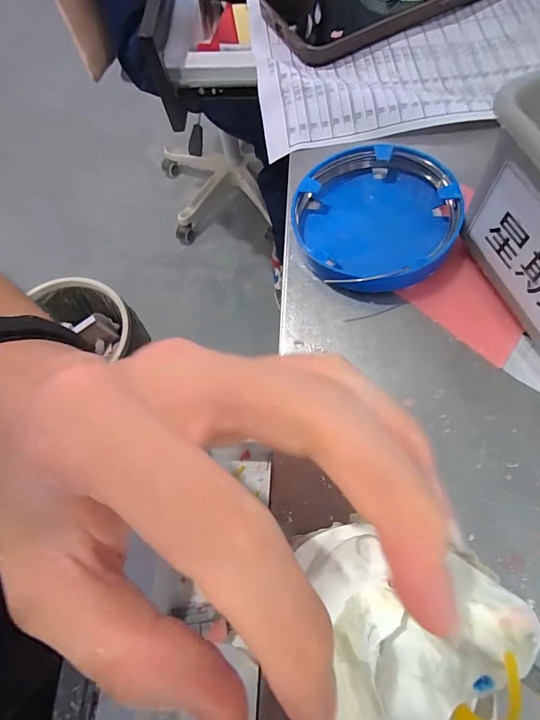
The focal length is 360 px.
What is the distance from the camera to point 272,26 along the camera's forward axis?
0.251m

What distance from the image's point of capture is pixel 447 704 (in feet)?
0.303

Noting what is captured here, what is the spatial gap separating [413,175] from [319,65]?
0.115m

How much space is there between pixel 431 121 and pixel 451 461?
0.609 ft

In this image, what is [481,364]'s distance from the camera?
5.89 inches

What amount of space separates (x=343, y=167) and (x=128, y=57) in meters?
0.824

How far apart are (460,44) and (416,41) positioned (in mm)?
28

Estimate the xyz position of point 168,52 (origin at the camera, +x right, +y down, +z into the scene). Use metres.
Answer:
(-0.122, -0.385, 0.476)

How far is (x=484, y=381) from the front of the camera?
147mm

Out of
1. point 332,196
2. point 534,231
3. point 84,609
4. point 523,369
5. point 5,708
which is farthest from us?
point 5,708

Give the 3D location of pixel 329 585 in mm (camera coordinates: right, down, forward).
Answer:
(17, 60, 94)

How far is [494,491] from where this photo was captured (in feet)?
0.433

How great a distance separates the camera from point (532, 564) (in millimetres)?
121

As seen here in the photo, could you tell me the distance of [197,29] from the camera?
483mm

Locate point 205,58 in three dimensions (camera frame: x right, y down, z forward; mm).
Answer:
(-76, -381, 475)

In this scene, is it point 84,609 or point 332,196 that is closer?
point 84,609

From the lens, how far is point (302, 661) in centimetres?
5.9

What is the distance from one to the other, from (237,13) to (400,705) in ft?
2.423

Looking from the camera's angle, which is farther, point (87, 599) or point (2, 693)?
point (2, 693)

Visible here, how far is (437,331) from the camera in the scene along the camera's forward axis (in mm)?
157

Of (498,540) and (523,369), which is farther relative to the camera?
(523,369)

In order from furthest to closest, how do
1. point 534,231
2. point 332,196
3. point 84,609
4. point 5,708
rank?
point 5,708
point 332,196
point 534,231
point 84,609

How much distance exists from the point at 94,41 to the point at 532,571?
1093mm
